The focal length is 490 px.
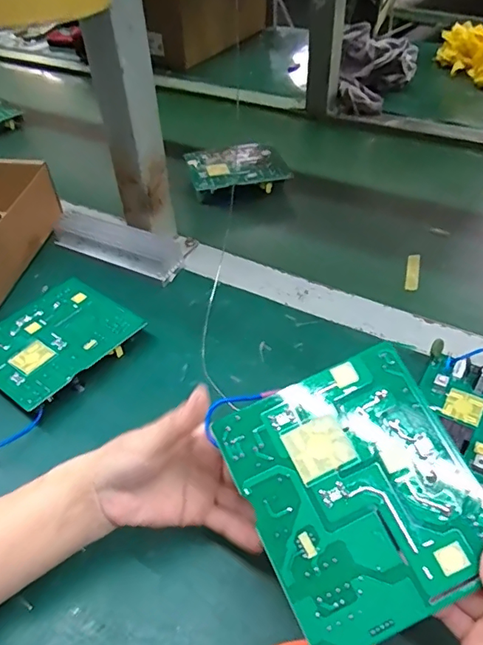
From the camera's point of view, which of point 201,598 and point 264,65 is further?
point 264,65

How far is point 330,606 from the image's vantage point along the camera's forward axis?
0.230 meters

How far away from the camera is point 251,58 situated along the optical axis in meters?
1.088

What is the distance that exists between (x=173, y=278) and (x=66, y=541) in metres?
0.307

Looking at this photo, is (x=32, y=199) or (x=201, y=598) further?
(x=32, y=199)

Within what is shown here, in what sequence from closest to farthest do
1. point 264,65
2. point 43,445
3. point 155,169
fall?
point 43,445
point 155,169
point 264,65

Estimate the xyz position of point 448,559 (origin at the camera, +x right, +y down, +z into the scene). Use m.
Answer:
(0.103, 0.118, 0.236)

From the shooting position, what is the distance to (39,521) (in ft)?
0.924

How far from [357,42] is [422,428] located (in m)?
0.801

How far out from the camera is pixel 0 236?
0.504 m

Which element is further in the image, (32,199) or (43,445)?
(32,199)

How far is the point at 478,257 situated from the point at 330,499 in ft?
1.362

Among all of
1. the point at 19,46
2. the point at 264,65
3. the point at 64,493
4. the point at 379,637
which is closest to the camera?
the point at 379,637

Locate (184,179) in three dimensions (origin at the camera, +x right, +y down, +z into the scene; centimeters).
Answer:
(-7.7, -19.0, 67.9)

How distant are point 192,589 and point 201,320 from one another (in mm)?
251

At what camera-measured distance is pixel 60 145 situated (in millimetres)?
980

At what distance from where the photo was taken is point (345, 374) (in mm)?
279

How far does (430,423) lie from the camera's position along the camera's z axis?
265 millimetres

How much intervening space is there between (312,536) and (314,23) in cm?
75.5

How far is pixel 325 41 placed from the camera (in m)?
0.779

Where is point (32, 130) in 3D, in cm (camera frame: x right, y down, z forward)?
(-37.2, -33.9, 90.3)

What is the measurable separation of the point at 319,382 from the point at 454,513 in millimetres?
97

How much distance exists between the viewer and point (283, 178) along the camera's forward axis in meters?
0.675
